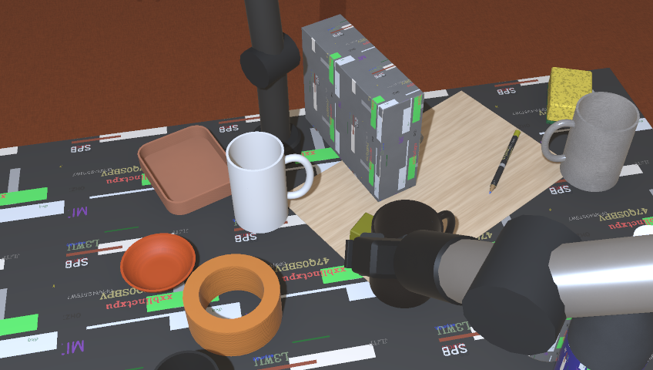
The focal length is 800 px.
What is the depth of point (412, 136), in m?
1.040
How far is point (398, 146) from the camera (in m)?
1.037
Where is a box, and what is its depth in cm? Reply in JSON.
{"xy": [362, 106], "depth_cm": 102.3}
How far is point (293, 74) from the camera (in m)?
2.257
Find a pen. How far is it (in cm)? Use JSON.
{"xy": [504, 160], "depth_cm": 113.5}
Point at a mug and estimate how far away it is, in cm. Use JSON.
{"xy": [594, 146], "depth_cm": 104.7}
